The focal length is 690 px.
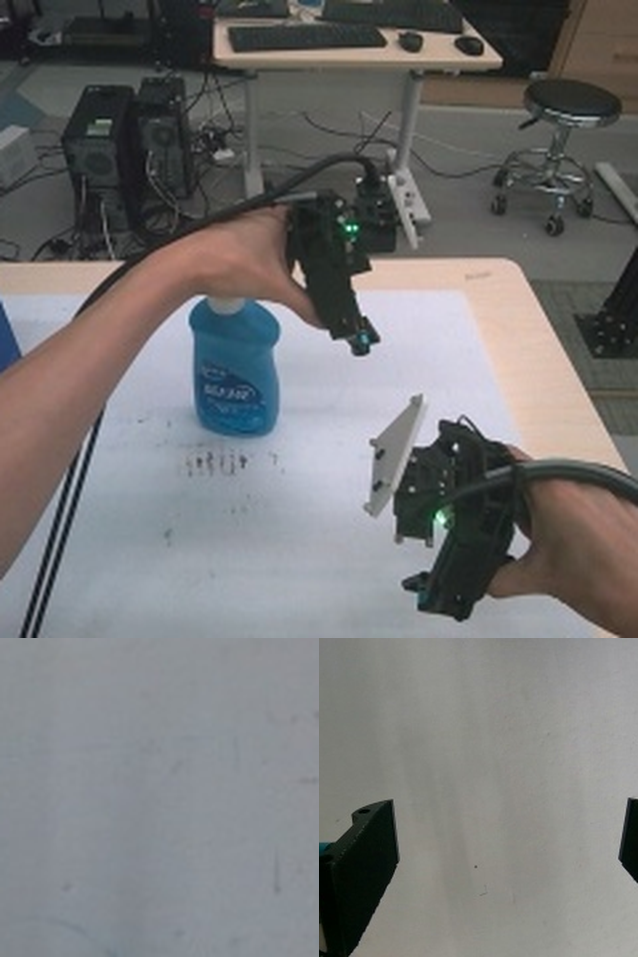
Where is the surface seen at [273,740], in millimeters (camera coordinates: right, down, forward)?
(45, -23, 293)

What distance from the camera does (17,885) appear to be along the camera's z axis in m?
0.288

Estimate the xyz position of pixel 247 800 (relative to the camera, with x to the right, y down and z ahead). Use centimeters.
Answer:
(3.5, 0.2, 28.8)

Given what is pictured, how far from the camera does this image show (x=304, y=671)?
298mm

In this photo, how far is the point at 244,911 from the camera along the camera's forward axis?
0.916 feet

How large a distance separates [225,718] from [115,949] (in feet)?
0.349

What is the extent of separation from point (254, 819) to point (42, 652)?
0.389 ft

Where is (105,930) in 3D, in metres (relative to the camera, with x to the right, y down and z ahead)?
(-0.023, 0.055, 0.281)

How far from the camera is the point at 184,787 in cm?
29.1

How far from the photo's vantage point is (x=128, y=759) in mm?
295

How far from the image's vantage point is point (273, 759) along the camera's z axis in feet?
0.955

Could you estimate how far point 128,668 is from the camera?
0.304 m

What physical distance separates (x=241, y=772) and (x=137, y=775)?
1.69 inches

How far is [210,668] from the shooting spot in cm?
30.1

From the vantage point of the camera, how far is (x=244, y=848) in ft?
0.933

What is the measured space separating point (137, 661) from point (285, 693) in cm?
6.4
